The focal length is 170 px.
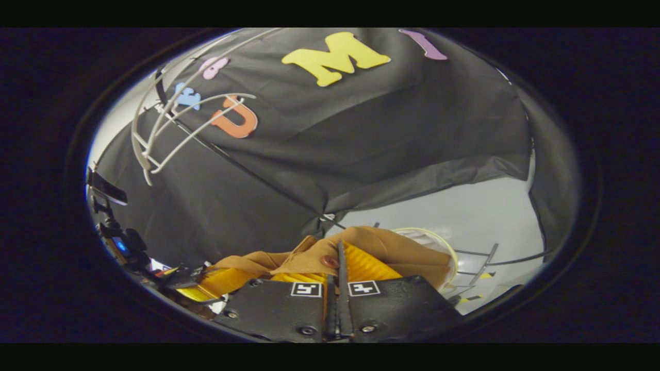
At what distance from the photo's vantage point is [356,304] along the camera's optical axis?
6.4cm

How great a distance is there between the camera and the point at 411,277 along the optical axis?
0.260ft

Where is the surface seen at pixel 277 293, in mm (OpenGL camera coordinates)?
(-24, -53, -72)

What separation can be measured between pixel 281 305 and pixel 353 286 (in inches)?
1.53

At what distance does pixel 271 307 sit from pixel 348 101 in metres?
0.97

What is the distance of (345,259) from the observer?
4.71 inches

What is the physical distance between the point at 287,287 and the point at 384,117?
39.62 inches

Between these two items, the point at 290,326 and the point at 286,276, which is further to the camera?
the point at 286,276

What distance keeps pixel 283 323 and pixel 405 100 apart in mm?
1003

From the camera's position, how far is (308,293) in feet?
0.24

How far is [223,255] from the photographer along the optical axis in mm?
1167

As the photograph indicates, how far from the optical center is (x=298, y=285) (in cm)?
7.9

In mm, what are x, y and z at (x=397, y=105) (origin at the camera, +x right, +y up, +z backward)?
(389, 581, -714)

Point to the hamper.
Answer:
(439, 242)

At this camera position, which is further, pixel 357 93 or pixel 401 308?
pixel 357 93

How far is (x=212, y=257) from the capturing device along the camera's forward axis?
110.0 centimetres

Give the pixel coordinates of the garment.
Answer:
(392,248)

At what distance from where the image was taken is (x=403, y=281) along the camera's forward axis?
0.08 meters

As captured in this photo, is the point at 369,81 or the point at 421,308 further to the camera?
the point at 369,81
